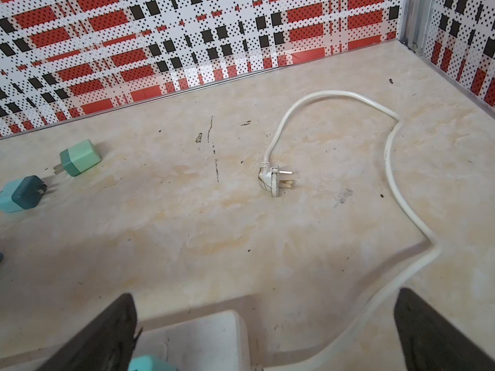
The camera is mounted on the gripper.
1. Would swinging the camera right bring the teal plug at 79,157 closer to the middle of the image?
No.
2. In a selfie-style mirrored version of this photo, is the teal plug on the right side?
Yes.
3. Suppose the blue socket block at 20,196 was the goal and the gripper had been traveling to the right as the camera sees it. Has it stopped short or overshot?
Overshot.
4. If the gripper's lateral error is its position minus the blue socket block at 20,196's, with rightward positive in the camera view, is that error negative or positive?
Positive.
